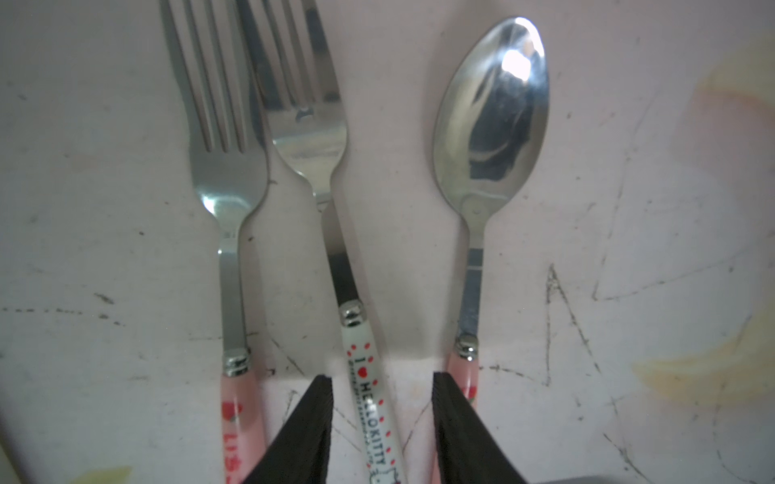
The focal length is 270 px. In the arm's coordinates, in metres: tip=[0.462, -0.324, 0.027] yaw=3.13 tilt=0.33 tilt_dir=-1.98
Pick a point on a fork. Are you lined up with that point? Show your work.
Fork: at (227, 147)
Where the gripper would land: (383, 386)
Error right in the image: about -0.048 m
Error up in the image: about 0.077 m
Image right, in the arm's axes = (cos(yaw), sin(yaw)) = (cos(3.13), sin(3.13)) = (-1.000, 0.012)
Image up, in the arm's axes = (-sin(yaw), cos(yaw)) = (-0.012, -1.000)
Move = error right * image right + error up * image up = -0.048 * (-1.000, 0.012) + 0.077 * (-0.012, -1.000) = (0.047, -0.078) m
Goal = tip + move = (0.462, -0.324) + (0.047, -0.078) = (0.509, -0.402) m
Distance to move = sqrt(0.047^2 + (-0.078)^2) = 0.091 m
Lined up (within 0.02 m)? 0.091 >= 0.02, so no
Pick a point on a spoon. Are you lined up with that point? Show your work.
Spoon: at (493, 113)
Where the gripper would land: (383, 386)
Error right in the image: about 0.033 m
Error up in the image: about 0.086 m
Image right, in the arm's axes = (cos(yaw), sin(yaw)) = (cos(3.13), sin(3.13)) = (-1.000, 0.012)
Image up, in the arm's axes = (-sin(yaw), cos(yaw)) = (-0.012, -1.000)
Move = error right * image right + error up * image up = 0.033 * (-1.000, 0.012) + 0.086 * (-0.012, -1.000) = (-0.034, -0.086) m
Goal = tip + move = (0.462, -0.324) + (-0.034, -0.086) = (0.428, -0.410) m
Distance to move = sqrt((-0.034)^2 + (-0.086)^2) = 0.092 m
Lined up (within 0.02 m)? 0.092 >= 0.02, so no
